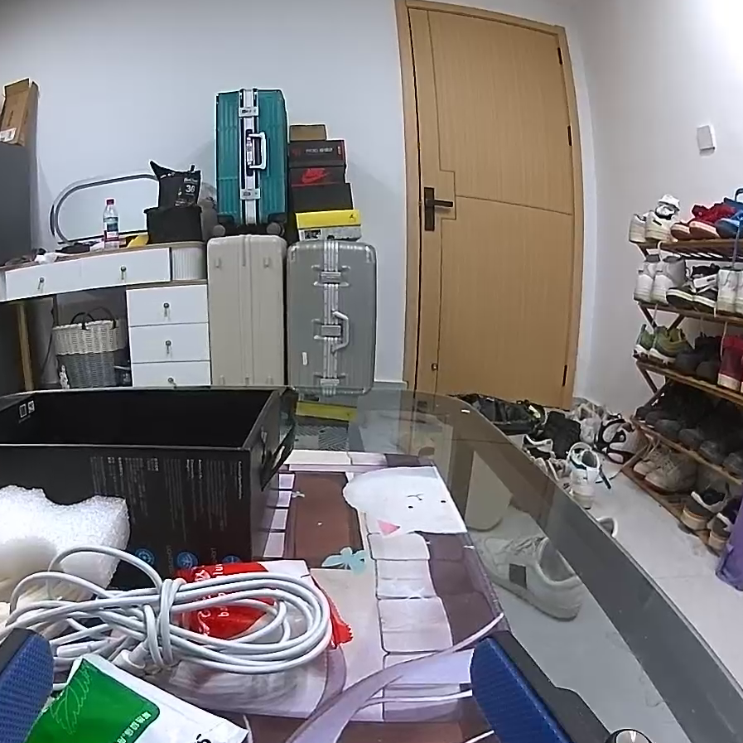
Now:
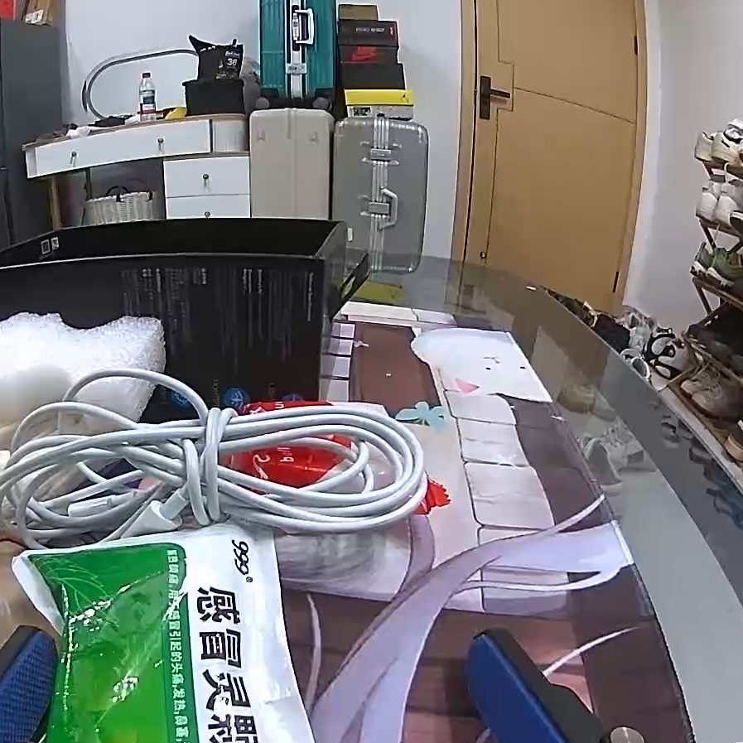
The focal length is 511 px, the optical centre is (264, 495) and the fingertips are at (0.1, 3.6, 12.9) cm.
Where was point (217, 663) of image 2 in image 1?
out of view
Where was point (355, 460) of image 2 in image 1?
[276, 616]
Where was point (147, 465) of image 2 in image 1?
[117, 624]
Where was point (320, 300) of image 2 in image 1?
[248, 481]
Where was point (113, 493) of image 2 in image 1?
[92, 639]
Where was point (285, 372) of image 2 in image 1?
[224, 539]
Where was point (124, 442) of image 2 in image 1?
[99, 608]
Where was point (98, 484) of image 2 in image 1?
[80, 631]
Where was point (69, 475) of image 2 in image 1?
[57, 626]
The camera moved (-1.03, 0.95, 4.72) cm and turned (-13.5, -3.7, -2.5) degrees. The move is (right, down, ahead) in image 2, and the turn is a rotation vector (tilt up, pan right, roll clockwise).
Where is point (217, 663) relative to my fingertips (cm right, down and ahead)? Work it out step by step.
Match in image 1: out of view, so can't triangulate
Depth by eye ≈ 10.3 cm
Right of the camera = (x − centre x) × depth ÷ focal length = (217 − 264) × 10.3 ÷ 511 = -0.9 cm
Down from the camera = (y − centre y) × depth ÷ focal length = (663 − 495) × 10.3 ÷ 511 = 3.4 cm
From the fingertips = (right, down, depth) − fingertips = (-0.9, 3.4, 10.3) − (0.1, 3.6, 12.9) = (-1.0, -0.2, -2.6) cm
If I closed now, would that point be between the fingertips? maybe
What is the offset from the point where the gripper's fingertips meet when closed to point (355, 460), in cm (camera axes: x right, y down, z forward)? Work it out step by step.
Match in image 1: (276, 616)
Lens distortion: small
With the camera's turn undone = (276, 616) rotated by (13.5, 3.7, 2.5) degrees = (306, 495)
Parallax in x = 306 − 355 = -49 px
Pixels from centre = 306 − 264 = 42 px
Depth = (focal length × move right − pixels from centre × move ahead) ÷ parallax = (511 × (-1.03) − 42 × 4.72) ÷ (-49) = (-526.33 − 198.24) ÷ (-49) = -724.57 ÷ (-49) = 14.8 cm
Right of the camera = (x − centre x) × depth ÷ focal length = (355 − 264) × 14.8 ÷ 511 = 2.6 cm
Down from the camera = (y − centre y) × depth ÷ focal length = (460 − 495) × 14.8 ÷ 511 = -1.0 cm
From the fingertips = (right, down, depth) − fingertips = (2.6, -1.0, 14.8) − (0.1, 3.6, 12.9) = (2.5, -4.6, 1.9) cm
If I closed now, would that point be between the fingertips? no
